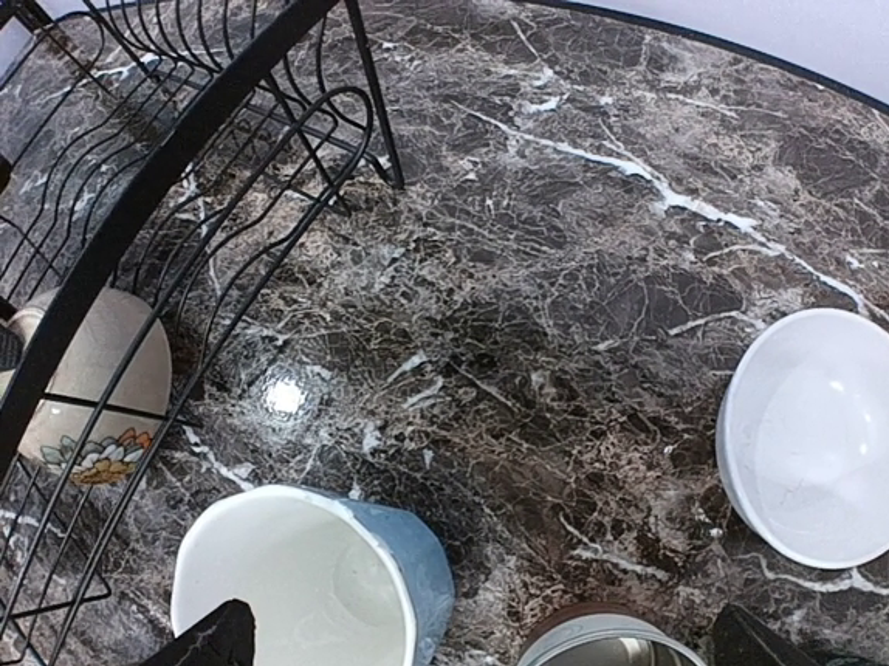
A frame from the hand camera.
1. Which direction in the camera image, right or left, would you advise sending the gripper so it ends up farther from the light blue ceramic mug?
Right
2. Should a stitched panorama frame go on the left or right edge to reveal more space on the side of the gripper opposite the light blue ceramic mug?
Right
